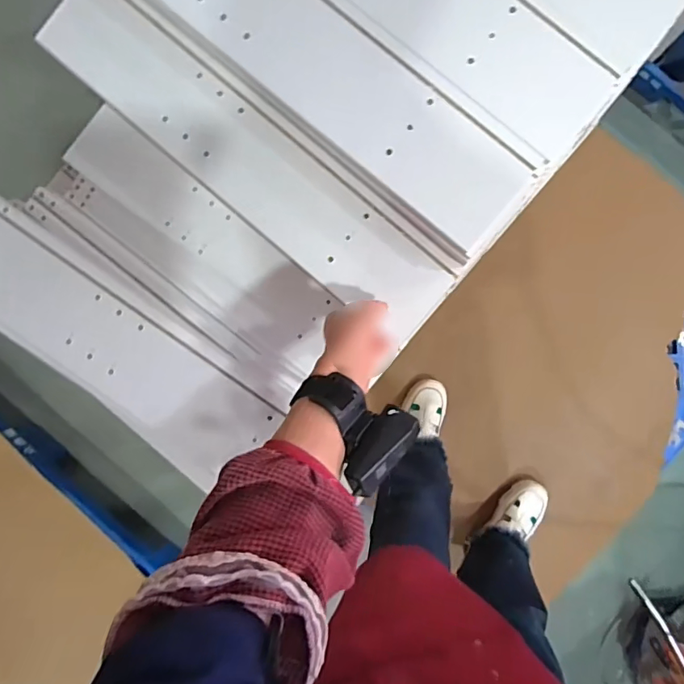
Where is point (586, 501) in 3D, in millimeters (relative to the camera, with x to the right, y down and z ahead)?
(543, 347, 1023)

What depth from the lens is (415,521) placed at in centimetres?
65.5

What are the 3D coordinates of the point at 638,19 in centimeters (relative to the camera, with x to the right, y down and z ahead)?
(28.8, -31.2, 41.2)

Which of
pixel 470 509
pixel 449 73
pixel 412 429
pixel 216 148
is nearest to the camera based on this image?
pixel 412 429

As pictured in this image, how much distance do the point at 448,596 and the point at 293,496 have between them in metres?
0.29

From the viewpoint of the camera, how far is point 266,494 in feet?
1.10

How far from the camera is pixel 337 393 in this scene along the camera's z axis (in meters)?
0.39

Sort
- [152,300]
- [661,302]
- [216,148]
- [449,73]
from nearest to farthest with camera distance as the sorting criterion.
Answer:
[449,73], [216,148], [152,300], [661,302]

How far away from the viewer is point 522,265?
100.3 centimetres

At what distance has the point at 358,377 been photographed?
44.5 centimetres

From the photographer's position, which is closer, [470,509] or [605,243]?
[605,243]

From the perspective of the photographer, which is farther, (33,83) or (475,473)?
(33,83)

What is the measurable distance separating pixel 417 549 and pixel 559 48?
1.881 feet

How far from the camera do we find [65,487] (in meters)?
1.29

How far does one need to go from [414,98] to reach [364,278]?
7.75 inches

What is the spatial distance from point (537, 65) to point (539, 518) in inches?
34.78

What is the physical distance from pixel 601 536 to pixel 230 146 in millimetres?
1053

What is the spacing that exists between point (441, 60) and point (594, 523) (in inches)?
38.97

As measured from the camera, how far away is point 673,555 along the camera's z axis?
1161mm

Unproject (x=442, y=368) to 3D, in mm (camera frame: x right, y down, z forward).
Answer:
(234, 57, 1074)

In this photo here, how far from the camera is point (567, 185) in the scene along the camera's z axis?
93.9 centimetres

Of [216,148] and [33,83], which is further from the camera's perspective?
[33,83]

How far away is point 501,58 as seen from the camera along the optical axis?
1.453 feet
